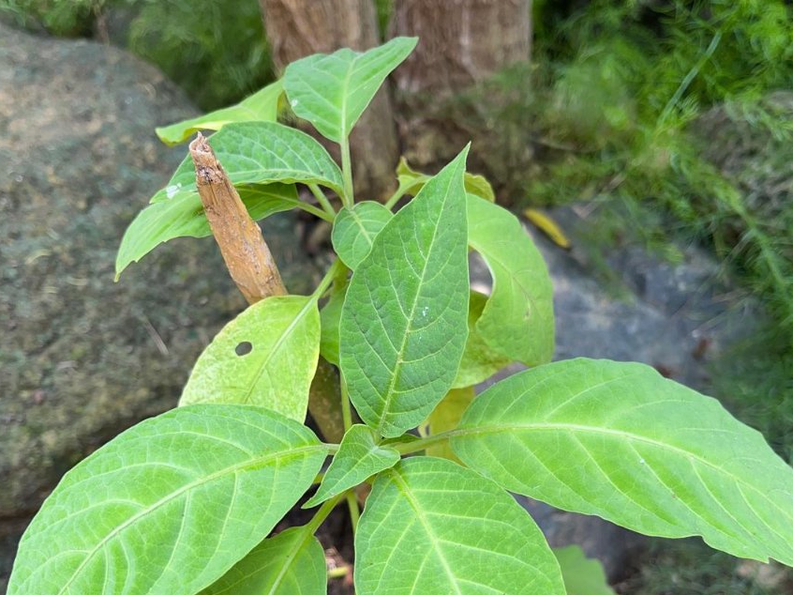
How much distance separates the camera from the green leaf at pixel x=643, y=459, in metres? approximately 0.465 metres
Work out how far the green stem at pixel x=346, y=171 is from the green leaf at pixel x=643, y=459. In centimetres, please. approximately 24.2 centimetres
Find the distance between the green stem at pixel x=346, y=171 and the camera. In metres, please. approximately 0.547 metres
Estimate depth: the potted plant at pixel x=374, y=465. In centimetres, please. approximately 46.9 centimetres
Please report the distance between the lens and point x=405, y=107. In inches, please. approximately 37.5 inches
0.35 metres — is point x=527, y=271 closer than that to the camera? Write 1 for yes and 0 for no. 0
